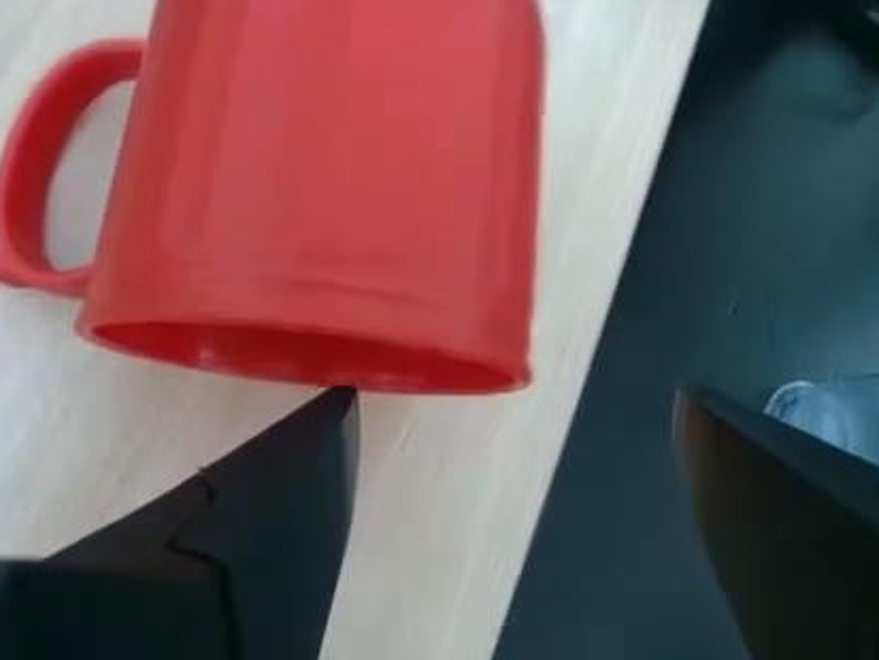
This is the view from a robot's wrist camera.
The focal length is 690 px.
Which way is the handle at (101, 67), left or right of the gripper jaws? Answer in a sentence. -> From the hand's current position, the handle at (101, 67) is to the left.
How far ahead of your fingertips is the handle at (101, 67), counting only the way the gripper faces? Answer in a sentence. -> Measured along the approach axis, the fingertips are short of the handle at (101, 67) by 7.5 cm.
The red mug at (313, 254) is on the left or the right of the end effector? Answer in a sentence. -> To bring the tool in line with the red mug at (313, 254), nudge it left.
